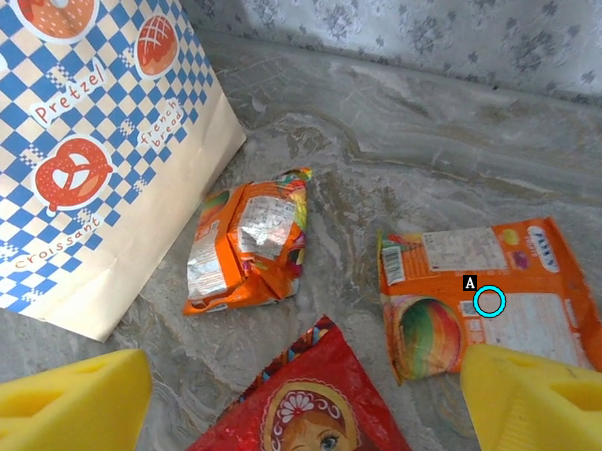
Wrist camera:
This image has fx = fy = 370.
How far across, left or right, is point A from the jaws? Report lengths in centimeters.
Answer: Right by 14.1 cm.
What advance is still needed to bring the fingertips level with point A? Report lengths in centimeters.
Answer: About 15.6 cm.
